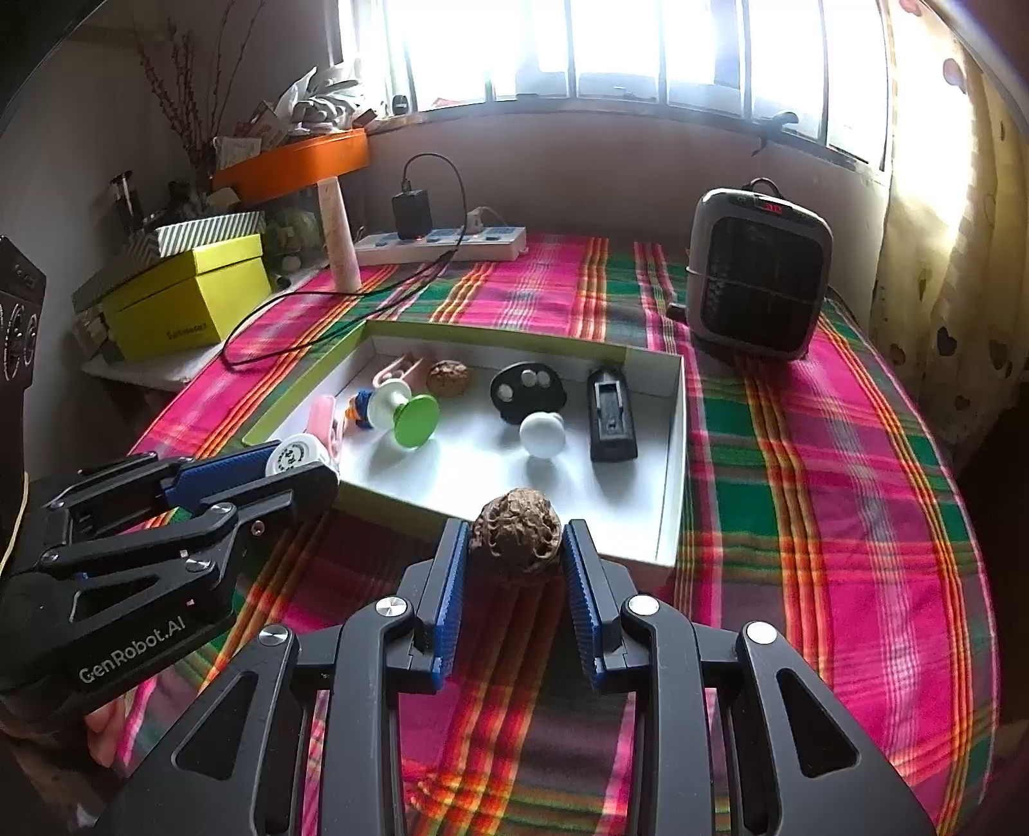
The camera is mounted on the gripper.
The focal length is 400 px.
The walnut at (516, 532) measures 1.0 inches across.
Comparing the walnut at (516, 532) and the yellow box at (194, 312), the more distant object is the yellow box.
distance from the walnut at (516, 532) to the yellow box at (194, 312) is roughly 19.7 inches
